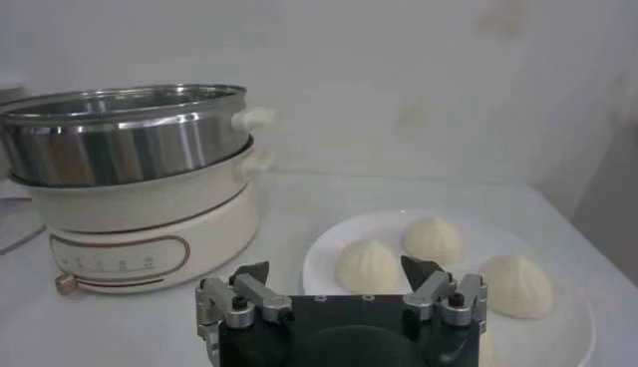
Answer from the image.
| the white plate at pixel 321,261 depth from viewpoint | 428mm |
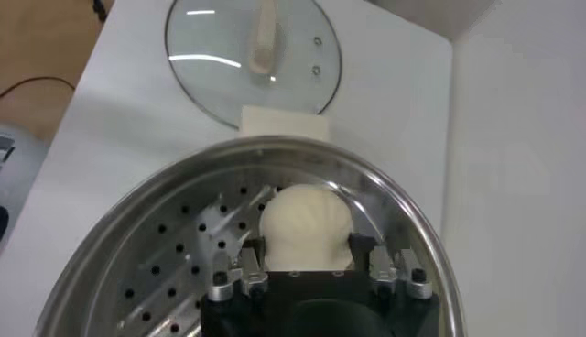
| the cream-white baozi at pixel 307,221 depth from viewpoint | 221mm |
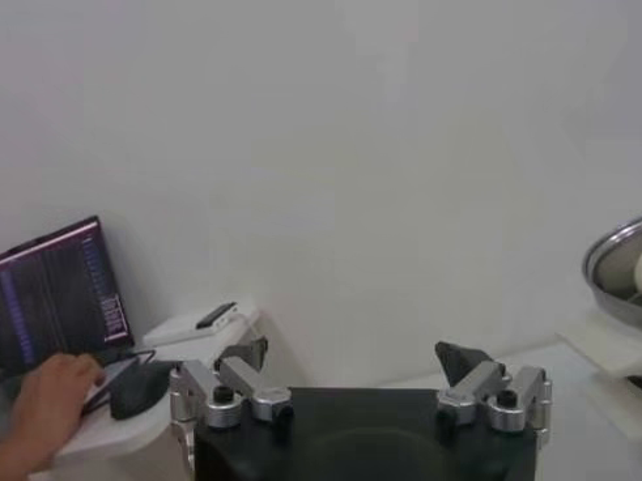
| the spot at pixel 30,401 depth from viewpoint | 511mm |
